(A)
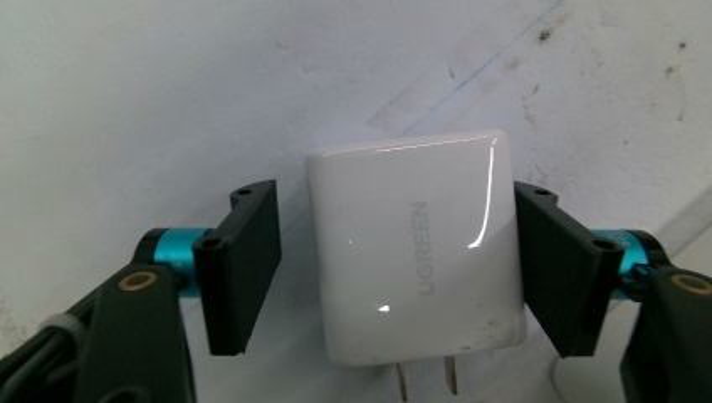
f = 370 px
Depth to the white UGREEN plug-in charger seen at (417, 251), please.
About 8.0 cm
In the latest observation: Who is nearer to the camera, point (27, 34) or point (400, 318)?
Point (400, 318)
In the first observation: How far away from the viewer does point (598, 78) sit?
About 10.8 cm
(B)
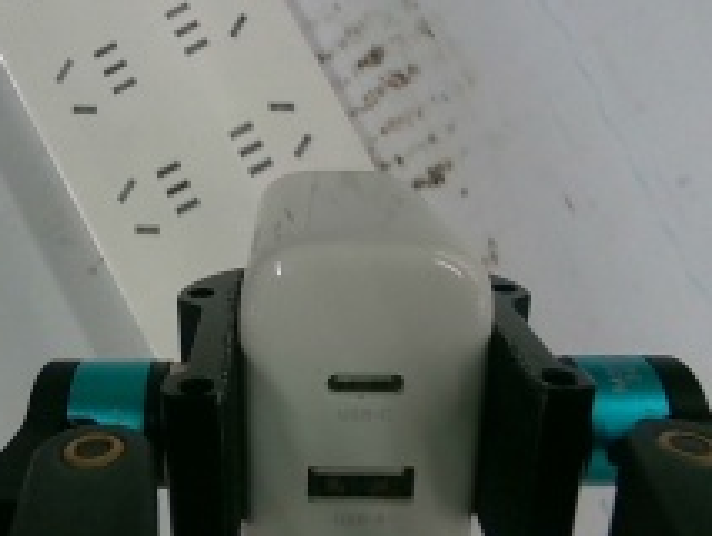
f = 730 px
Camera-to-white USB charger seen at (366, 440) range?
About 9.3 cm
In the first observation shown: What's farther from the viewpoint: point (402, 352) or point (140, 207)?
Point (140, 207)
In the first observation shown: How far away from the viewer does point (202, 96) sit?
About 10.3 cm
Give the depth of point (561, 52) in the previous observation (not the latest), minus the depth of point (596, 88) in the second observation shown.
-15.2 cm
